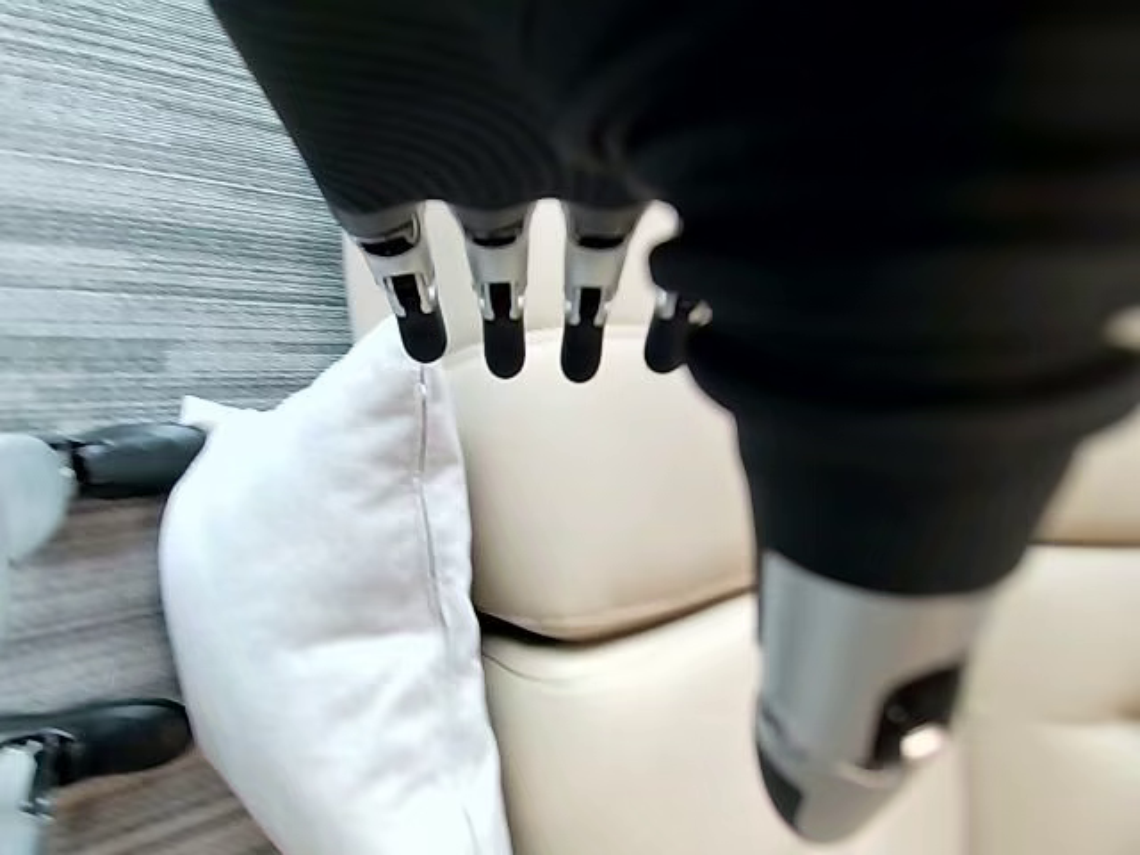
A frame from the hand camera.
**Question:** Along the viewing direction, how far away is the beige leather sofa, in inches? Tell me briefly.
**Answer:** Estimated at 16.2 in.

